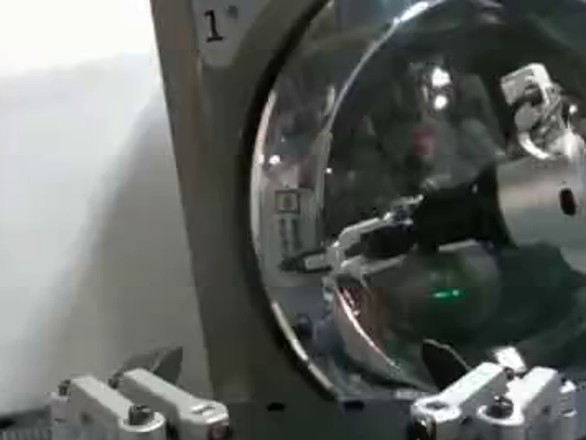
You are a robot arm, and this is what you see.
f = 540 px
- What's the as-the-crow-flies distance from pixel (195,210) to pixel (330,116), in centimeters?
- approximately 17.8 centimeters
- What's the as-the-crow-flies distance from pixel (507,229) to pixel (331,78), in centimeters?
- approximately 22.3 centimeters
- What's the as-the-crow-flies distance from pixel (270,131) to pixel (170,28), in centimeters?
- approximately 15.8 centimeters
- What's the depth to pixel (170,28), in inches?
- approximately 22.0 inches
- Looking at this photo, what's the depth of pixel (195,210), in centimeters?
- approximately 58.1 centimeters
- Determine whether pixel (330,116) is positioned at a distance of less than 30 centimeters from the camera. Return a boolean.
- false
